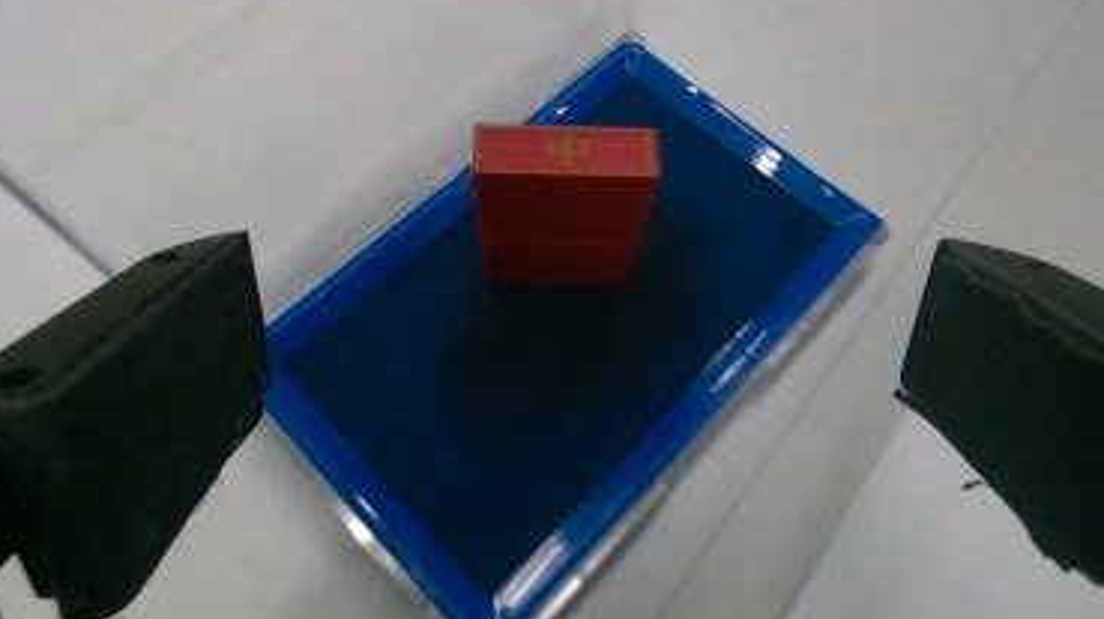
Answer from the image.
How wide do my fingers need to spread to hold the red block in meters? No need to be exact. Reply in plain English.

Somewhere near 0.03 m.

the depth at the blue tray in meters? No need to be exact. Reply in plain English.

Around 0.14 m.

